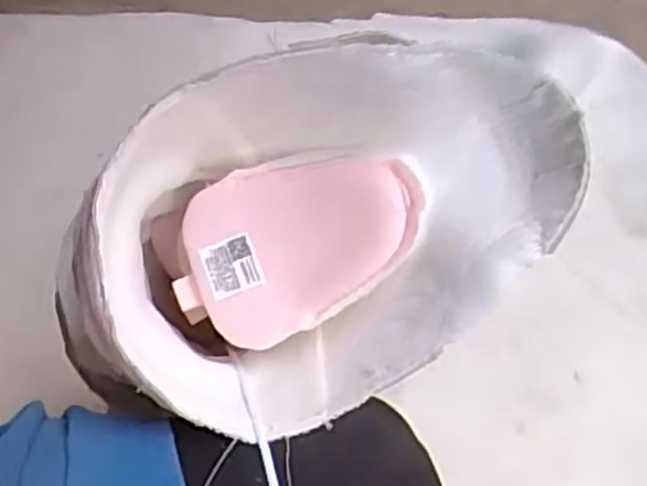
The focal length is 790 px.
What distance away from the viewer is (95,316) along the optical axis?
0.312 metres

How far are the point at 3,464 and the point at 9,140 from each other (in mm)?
792

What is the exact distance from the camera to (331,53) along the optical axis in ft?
1.054

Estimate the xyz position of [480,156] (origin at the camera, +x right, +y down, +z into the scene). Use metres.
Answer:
(0.070, -0.038, 0.356)

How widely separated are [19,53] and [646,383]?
2.943ft

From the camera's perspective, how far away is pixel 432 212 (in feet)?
1.165

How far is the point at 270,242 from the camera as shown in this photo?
372 mm

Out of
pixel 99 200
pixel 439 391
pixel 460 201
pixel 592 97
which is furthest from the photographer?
pixel 592 97

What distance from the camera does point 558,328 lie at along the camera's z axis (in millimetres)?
830

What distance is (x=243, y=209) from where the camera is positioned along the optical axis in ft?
1.222

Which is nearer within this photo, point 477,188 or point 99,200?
point 99,200

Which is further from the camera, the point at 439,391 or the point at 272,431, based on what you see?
the point at 439,391

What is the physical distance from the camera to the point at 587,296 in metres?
0.862

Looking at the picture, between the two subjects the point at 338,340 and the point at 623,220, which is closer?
the point at 338,340

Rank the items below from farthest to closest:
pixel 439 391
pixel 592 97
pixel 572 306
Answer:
pixel 592 97, pixel 572 306, pixel 439 391

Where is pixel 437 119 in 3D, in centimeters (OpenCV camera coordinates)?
(5.0, -5.4, 35.0)

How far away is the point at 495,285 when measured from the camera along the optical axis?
32.3 cm

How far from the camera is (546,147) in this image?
34.2 centimetres

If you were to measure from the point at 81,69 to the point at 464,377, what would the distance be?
25.66 inches

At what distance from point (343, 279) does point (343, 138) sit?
6.3 centimetres

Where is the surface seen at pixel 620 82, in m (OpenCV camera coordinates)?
(0.389, -0.210, 1.057)

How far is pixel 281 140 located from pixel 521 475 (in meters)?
0.488
